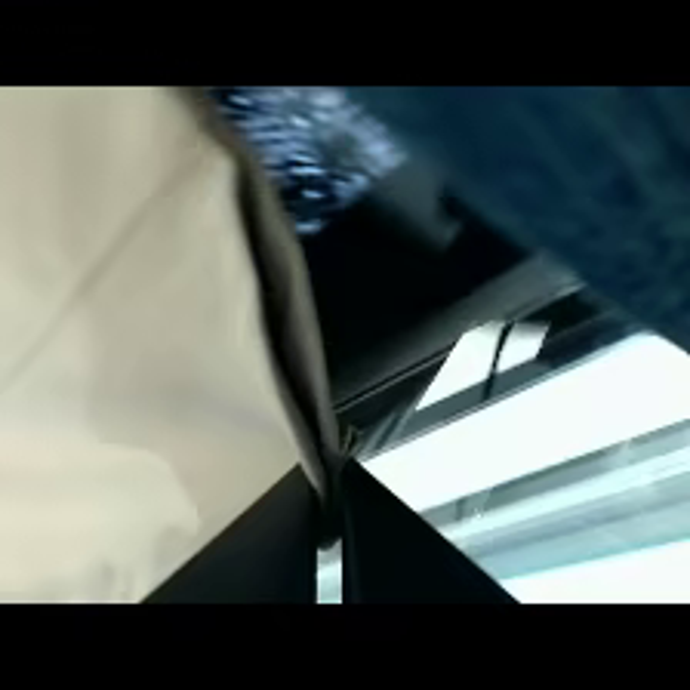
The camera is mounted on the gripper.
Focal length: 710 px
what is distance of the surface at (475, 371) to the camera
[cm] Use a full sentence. From the lens, the surface at (475, 371) is about 20.3 centimeters away.
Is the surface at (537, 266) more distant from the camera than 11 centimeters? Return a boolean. true
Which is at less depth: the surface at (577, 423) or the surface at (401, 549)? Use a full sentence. Measured from the camera, the closer of the surface at (577, 423) and the surface at (401, 549) is the surface at (401, 549).
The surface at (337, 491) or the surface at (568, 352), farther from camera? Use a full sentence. From the camera's viewpoint, the farther of the surface at (337, 491) and the surface at (568, 352) is the surface at (568, 352).
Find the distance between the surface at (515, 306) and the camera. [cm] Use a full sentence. The surface at (515, 306) appears at a camera distance of 18.7 centimeters.
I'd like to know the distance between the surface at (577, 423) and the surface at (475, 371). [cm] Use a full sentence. The distance from the surface at (577, 423) to the surface at (475, 371) is 3.1 centimeters.
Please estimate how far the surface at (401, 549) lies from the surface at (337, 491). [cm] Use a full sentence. The real-world distance between the surface at (401, 549) and the surface at (337, 491) is approximately 3.6 centimeters.
